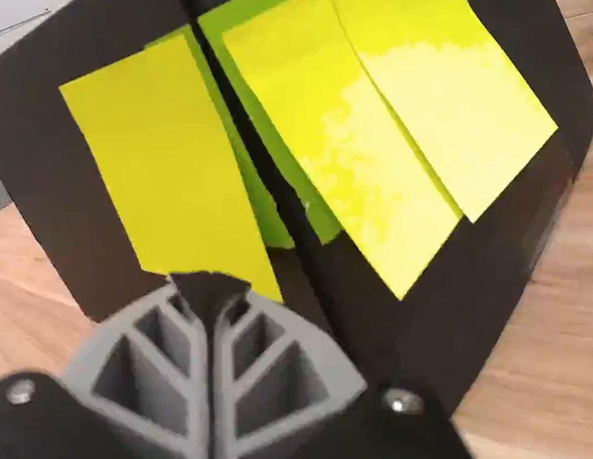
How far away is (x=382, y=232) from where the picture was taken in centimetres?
13.4

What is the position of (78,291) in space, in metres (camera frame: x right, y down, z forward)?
(-0.118, 0.037, 0.287)

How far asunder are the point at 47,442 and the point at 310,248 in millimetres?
85

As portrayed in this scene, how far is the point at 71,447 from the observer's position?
0.067 m

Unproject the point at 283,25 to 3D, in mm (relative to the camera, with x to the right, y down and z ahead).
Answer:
(-2, -50, 127)

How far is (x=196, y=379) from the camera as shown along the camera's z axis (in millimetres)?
88

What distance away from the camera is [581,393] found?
0.158m

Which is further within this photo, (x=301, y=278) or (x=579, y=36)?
(x=579, y=36)

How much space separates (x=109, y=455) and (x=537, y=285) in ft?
0.579

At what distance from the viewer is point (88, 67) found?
15.4 centimetres

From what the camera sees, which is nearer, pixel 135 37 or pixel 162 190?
pixel 135 37

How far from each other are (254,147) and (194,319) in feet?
0.168

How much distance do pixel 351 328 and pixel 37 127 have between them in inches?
5.78

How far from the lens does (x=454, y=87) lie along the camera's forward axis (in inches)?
6.58

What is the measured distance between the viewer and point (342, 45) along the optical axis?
14.0 centimetres

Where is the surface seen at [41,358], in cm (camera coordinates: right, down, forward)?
(-14.3, 7.7, 29.3)

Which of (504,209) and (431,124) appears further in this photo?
(504,209)

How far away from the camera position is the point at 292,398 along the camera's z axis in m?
0.094

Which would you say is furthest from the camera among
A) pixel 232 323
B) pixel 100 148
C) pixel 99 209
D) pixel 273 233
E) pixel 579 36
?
pixel 579 36

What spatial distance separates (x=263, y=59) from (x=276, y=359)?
0.069 metres

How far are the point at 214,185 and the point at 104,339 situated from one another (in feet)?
0.203

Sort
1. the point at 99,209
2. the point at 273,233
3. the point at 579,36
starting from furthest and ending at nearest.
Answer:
the point at 579,36 → the point at 99,209 → the point at 273,233

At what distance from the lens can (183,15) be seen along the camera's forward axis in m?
0.117
